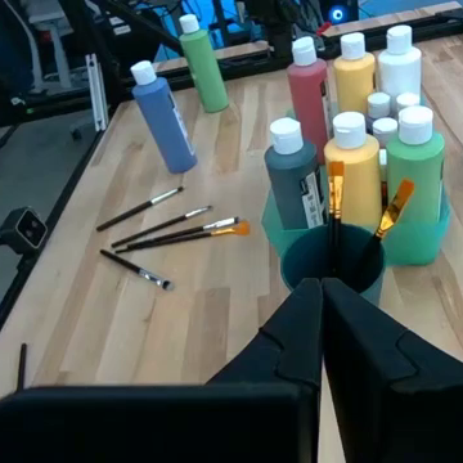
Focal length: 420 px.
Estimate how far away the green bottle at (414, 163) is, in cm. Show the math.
Actual size: about 10.6 cm
Edge pixels: (412, 222), (417, 106)
Apparent size = sqrt((417 - 412)^2 + (222 - 106)^2) = 116 px
Distance = focal length * actual size / apparent size = 420 * 10.6 / 116 = 38.4 cm
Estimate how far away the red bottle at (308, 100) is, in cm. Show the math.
Actual size: about 4.5 cm
Edge pixels: (293, 102), (329, 98)
Apparent size = sqrt((329 - 293)^2 + (102 - 98)^2) = 36 px
Distance = focal length * actual size / apparent size = 420 * 4.5 / 36 = 52.5 cm
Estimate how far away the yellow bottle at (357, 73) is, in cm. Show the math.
Actual size: about 4.4 cm
Edge pixels: (336, 73), (373, 73)
Apparent size = 373 - 336 = 37 px
Distance = focal length * actual size / apparent size = 420 * 4.4 / 37 = 49.9 cm
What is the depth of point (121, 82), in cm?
86.7
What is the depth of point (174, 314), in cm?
45.1
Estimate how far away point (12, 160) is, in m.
2.707
